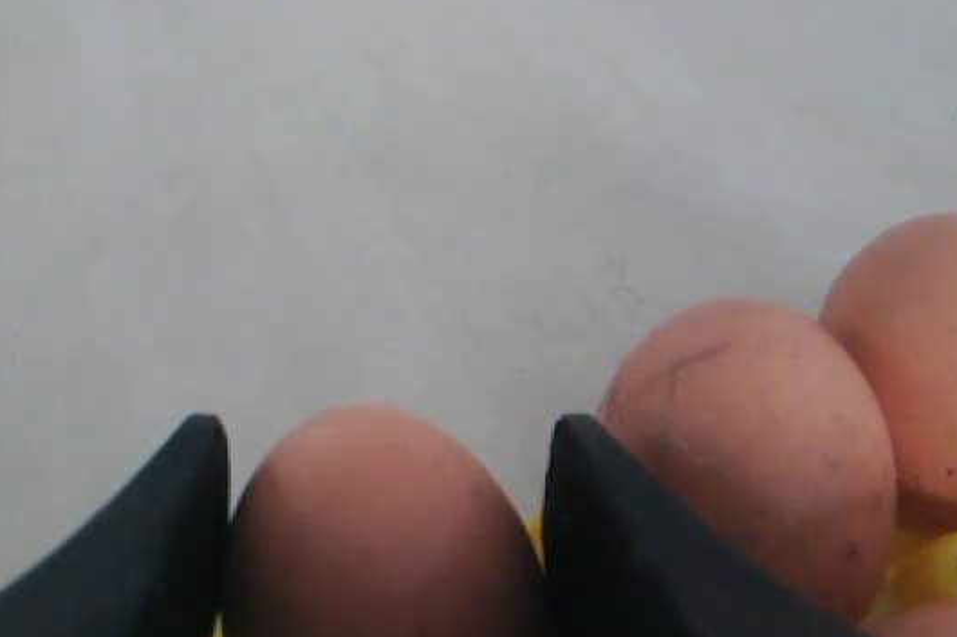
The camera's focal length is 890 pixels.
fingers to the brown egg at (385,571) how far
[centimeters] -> 2.1 cm
